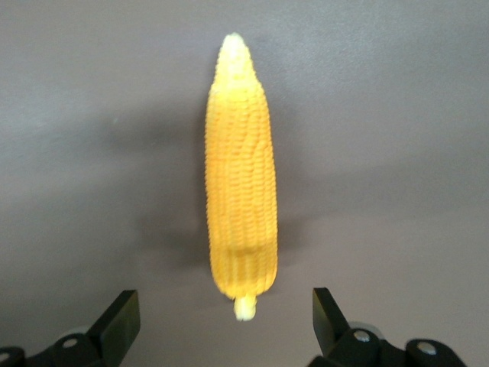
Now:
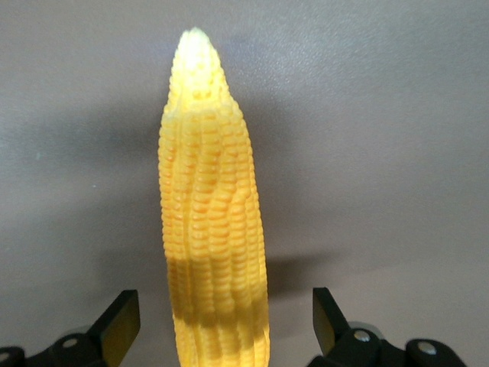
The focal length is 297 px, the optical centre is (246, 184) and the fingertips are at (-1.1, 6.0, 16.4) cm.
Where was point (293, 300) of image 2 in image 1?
[292, 255]
